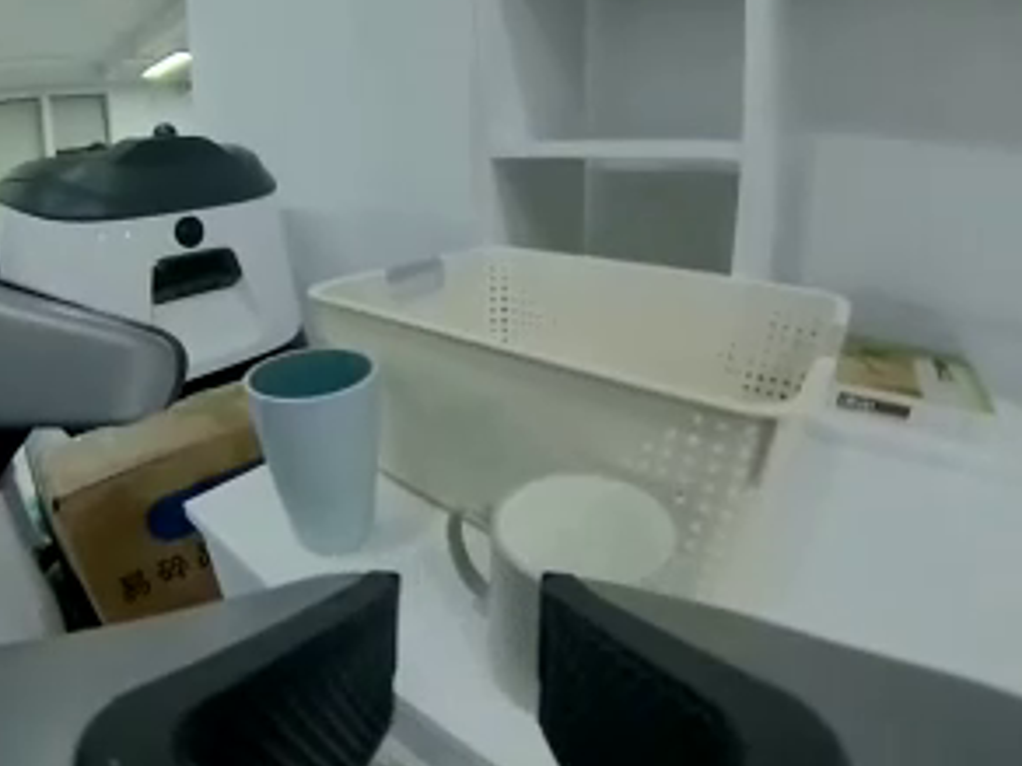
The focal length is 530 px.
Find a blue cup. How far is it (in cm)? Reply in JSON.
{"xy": [313, 435], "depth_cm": 28.2}
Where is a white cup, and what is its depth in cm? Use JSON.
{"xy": [579, 547], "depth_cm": 20.3}
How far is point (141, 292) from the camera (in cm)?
76.5
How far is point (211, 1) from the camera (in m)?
1.305
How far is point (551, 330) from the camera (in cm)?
55.0
